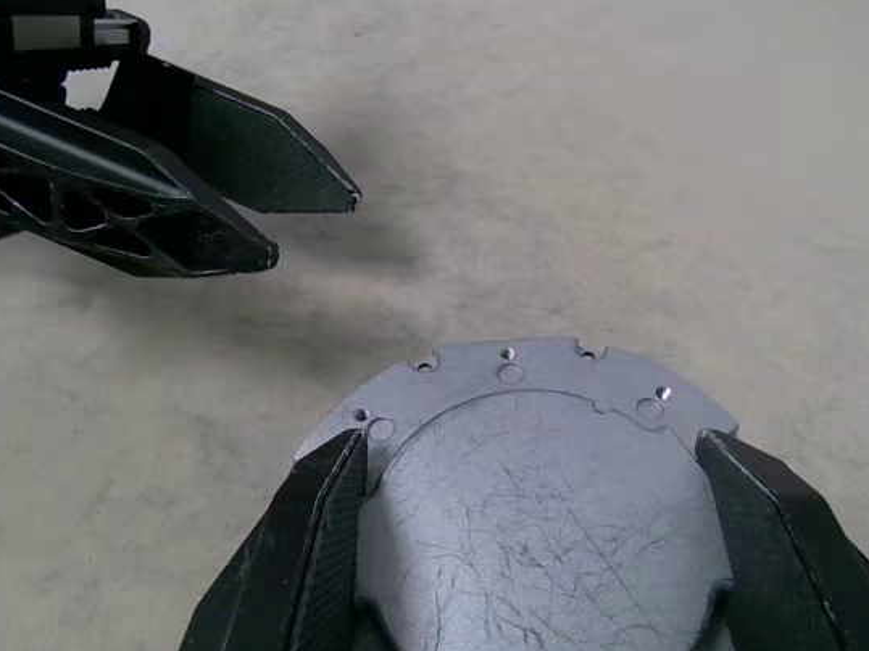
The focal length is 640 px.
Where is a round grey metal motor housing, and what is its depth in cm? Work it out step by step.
Pixel: (544, 564)
Opposite edges: (358, 562), (720, 536)
Apparent span = √((720 − 358)² + (562 − 536)²) = 363 px
Physical span ≈ 5.2 cm
Depth = focal length × physical span ÷ apparent span = 640 × 5.2 ÷ 363 = 9.2 cm
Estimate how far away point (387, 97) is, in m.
0.238
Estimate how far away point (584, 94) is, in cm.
23.3
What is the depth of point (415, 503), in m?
0.096
